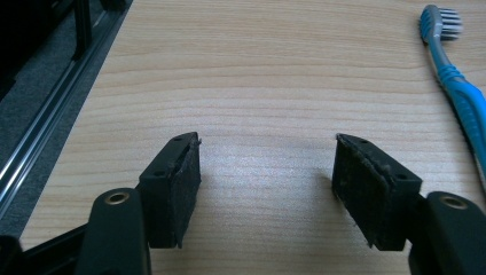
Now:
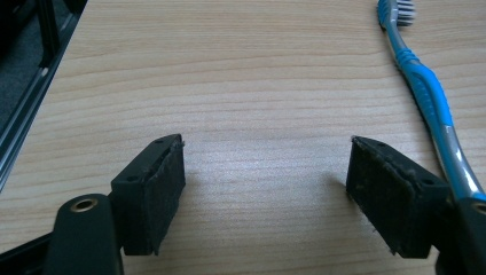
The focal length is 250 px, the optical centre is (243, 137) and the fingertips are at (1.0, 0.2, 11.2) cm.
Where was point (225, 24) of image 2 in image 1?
[264, 30]
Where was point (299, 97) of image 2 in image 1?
[336, 108]
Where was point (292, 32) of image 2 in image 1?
[331, 42]
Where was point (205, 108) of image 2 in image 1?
[242, 112]
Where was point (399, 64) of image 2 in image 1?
[441, 80]
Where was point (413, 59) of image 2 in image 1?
[457, 76]
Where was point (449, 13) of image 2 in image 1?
out of view
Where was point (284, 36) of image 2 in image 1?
[323, 45]
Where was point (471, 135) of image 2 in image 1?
out of view
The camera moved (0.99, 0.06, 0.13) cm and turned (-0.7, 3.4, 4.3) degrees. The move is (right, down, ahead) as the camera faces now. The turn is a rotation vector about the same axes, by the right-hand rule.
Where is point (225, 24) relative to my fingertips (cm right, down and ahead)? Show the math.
In image 1: (264, 30)
Lens distortion: small
With the camera's turn undone = (264, 30) rotated by (0.7, -3.4, -4.3) degrees = (241, 26)
Shift in x = 241 - 225 = 16 px
Pixels from centre = 241 - 243 = -2 px
Depth = (focal length * move right - pixels from centre * move ahead) / shift = (250 * 0.99 - (-2) * 0.13) / 16 = (247.5 - (-0.26)) / 16 = 247.76 / 16 = 15.5 cm
Right of the camera = (x - centre x) * depth / focal length = (225 - 243) * 15.5 / 250 = -1.1 cm
Down from the camera = (y - centre y) * depth / focal length = (24 - 137) * 15.5 / 250 = -7.0 cm
Offset = (right, down, depth) - fingertips = (-1.1, -7.0, 15.5) - (1.0, 0.2, 11.2) = (-2.1, -7.2, 4.3) cm
Between the fingers? no
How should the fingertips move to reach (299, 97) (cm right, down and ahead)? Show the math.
In image 1: (336, 108)
Lens distortion: small
With the camera's turn undone = (336, 108) rotated by (0.7, -3.4, -4.3) degrees = (317, 99)
Shift in x = 317 - 299 = 18 px
Pixels from centre = 317 - 243 = 74 px
Depth = (focal length * move right - pixels from centre * move ahead) / shift = (250 * 0.99 - 74 * 0.13) / 18 = (247.5 - 9.62) / 18 = 237.88 / 18 = 13.2 cm
Right of the camera = (x - centre x) * depth / focal length = (299 - 243) * 13.2 / 250 = 3.0 cm
Down from the camera = (y - centre y) * depth / focal length = (97 - 137) * 13.2 / 250 = -2.1 cm
Offset = (right, down, depth) - fingertips = (3.0, -2.1, 13.2) - (1.0, 0.2, 11.2) = (2.0, -2.3, 2.0) cm
Between the fingers? no
